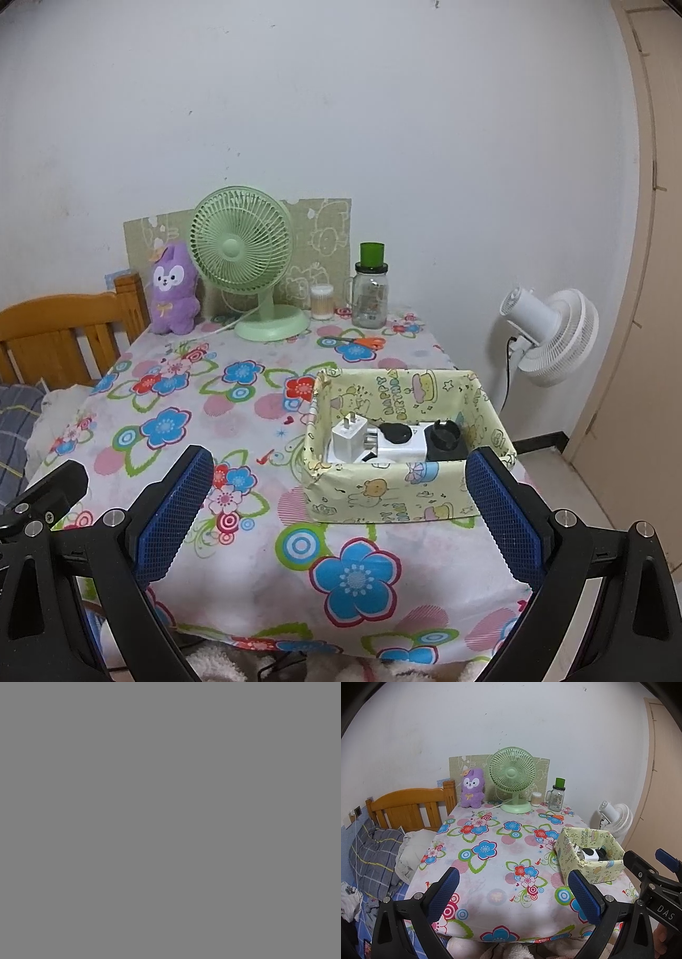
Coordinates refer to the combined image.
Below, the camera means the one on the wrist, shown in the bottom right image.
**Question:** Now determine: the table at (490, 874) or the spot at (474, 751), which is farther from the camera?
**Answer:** The spot at (474, 751)

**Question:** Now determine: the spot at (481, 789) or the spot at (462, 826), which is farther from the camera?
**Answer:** The spot at (481, 789)

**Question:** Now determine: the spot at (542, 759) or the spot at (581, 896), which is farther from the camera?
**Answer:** The spot at (542, 759)

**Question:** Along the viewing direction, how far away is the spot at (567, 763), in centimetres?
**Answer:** 69.1 cm

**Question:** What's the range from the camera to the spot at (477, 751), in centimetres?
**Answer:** 61.8 cm

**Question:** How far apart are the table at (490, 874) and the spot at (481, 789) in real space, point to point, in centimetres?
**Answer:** 49.0 cm

